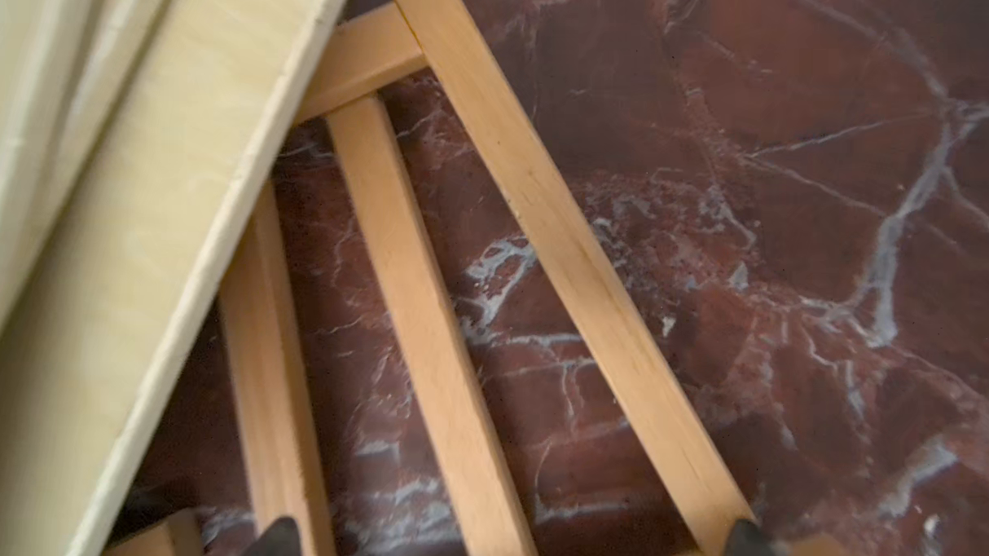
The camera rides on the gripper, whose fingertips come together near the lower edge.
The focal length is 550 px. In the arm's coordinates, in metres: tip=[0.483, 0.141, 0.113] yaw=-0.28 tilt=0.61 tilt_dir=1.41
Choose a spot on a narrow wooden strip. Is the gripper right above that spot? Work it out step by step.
Narrow wooden strip: pixel (496, 536)
Going straight down, the gripper lands at: (536, 425)
Gap right in the picture: about -0.011 m
Gap up in the picture: about -0.027 m
Picture right, in the arm's axes = (cos(yaw), sin(yaw)) = (cos(-0.28), sin(-0.28)) = (0.961, -0.276)
Picture up, in the arm's axes = (-sin(yaw), cos(yaw)) = (0.276, 0.961)
Move = gap right * picture right + gap up * picture up = -0.011 * (0.961, -0.276) + (-0.027) * (0.276, 0.961) = (-0.018, -0.023) m
New position = tip + move = (0.483, 0.141) + (-0.018, -0.023) = (0.465, 0.118) m
Length of the move = sqrt((-0.018)^2 + (-0.023)^2) = 0.029 m
Lined up (within 0.02 m)? 0.029 >= 0.02, so no
